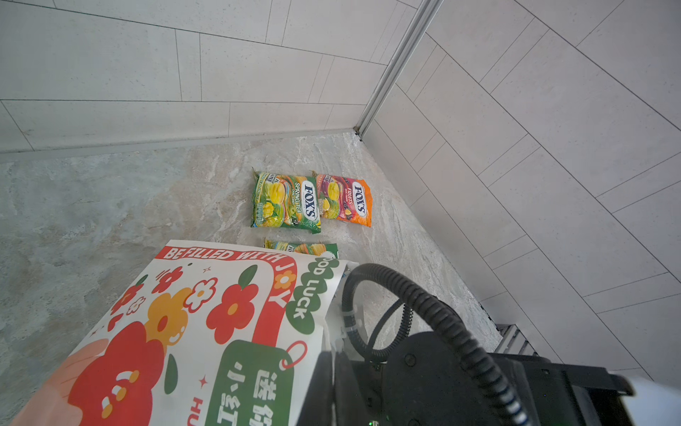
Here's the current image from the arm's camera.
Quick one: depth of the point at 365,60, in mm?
639 millimetres.

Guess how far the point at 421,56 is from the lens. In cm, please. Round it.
Roughly 65 centimetres from the viewpoint.

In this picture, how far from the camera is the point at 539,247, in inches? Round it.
It's roughly 22 inches from the lens.

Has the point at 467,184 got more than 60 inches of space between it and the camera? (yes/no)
No

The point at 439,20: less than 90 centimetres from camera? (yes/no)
Yes

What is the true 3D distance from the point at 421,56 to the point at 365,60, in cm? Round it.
16 centimetres

